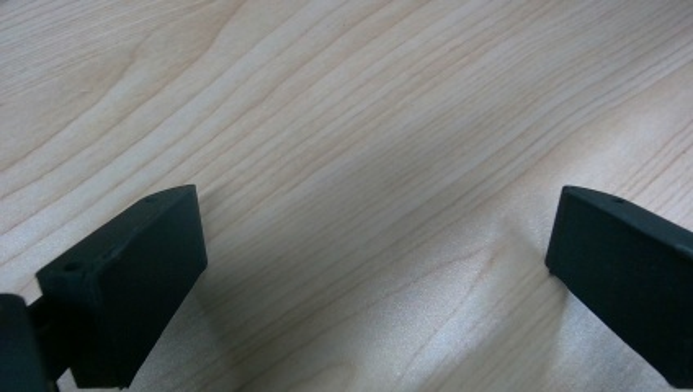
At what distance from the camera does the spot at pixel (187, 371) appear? 4.5 inches
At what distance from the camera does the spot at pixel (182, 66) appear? 6.3 inches
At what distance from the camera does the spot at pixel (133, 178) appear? 5.5 inches
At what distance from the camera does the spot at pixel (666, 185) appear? 5.3 inches
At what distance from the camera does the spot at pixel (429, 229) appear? 5.1 inches
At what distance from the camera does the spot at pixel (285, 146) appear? 5.7 inches
